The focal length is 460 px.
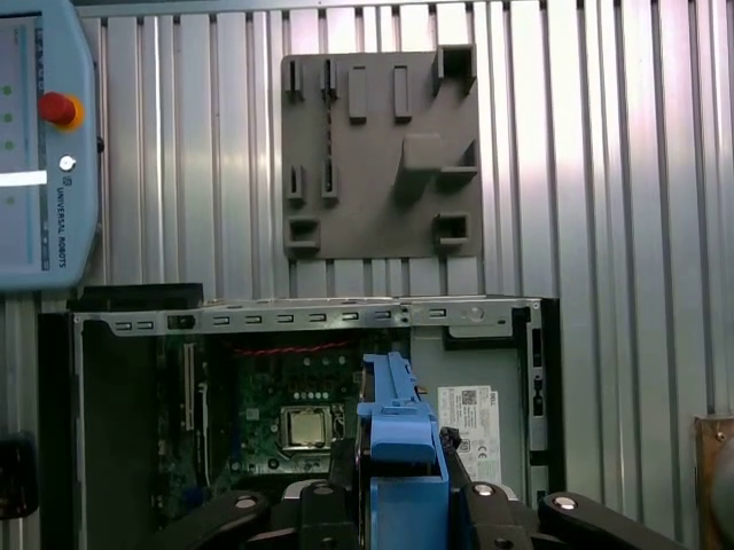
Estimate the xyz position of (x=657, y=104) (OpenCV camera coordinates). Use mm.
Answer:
(312, -189, 480)

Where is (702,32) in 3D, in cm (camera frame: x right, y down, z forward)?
(36.1, -26.7, 48.2)

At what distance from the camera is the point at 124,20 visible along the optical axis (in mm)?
487

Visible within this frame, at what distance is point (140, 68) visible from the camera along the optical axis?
0.486 meters

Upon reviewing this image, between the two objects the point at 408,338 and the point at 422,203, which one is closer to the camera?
the point at 408,338

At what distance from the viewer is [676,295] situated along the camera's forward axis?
1.559ft

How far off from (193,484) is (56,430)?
186 millimetres

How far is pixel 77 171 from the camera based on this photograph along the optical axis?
1.448ft

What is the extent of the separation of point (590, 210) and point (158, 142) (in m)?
0.464

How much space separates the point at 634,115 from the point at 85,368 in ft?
1.854

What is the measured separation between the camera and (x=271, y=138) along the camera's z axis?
1.580ft

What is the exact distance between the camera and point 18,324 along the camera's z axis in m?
0.484

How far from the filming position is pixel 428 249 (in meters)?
0.474

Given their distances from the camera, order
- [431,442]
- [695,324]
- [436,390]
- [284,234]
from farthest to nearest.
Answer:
[695,324] → [284,234] → [436,390] → [431,442]

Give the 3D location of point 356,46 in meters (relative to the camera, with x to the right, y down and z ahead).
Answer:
(-0.010, -0.252, 0.484)

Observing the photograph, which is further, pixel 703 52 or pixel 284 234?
pixel 703 52

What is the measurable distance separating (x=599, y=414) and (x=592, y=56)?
38.2 cm

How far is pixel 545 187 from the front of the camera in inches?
18.88

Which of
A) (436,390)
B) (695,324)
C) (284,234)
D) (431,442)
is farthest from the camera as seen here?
(695,324)

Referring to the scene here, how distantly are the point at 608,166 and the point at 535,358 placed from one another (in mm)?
280

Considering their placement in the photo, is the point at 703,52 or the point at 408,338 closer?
the point at 408,338

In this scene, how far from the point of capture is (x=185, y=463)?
0.462 metres

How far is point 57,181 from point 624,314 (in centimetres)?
59.1
